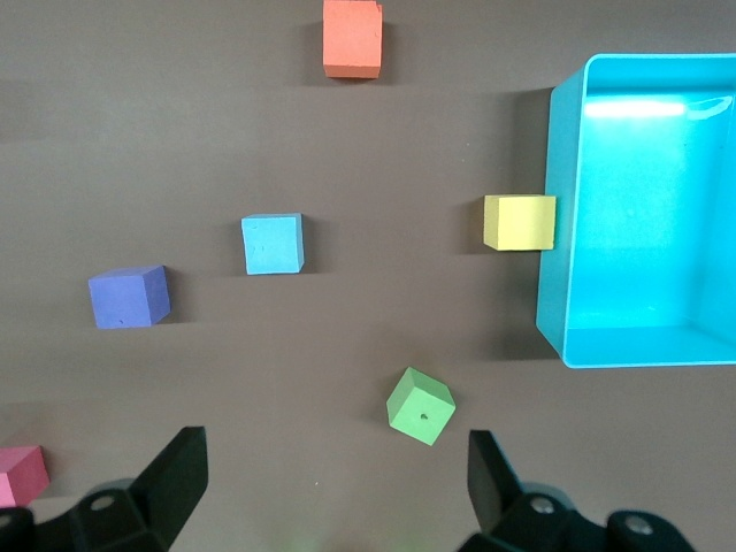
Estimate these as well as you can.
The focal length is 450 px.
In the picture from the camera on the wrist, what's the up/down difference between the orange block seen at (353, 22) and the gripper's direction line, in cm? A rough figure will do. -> 28 cm up.
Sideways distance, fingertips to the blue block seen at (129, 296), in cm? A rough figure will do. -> 26 cm to the left.
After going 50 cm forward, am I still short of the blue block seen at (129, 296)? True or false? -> False.
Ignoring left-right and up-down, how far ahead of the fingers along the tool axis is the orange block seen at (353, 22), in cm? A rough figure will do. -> 31 cm.
